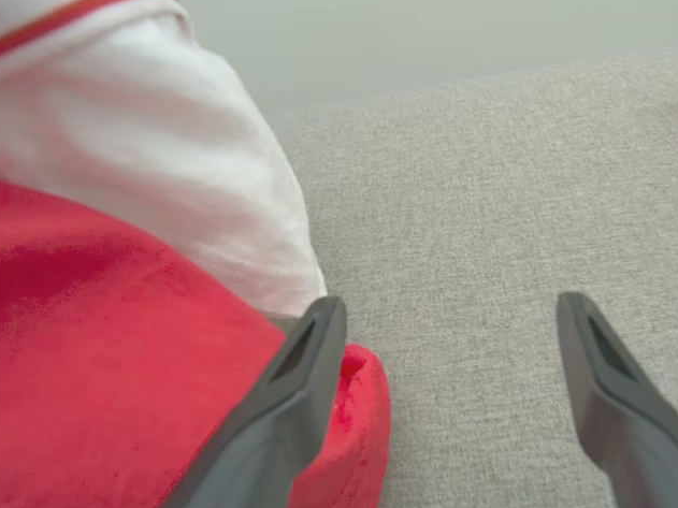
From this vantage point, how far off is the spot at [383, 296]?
Around 22.1 centimeters.
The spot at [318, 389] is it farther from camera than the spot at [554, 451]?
No.
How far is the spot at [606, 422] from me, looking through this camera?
Around 7.5 centimeters.
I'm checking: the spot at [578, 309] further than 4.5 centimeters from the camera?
Yes.
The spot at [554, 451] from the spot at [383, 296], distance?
Around 9.3 centimeters.
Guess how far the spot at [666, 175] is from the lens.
Around 23.6 centimeters.
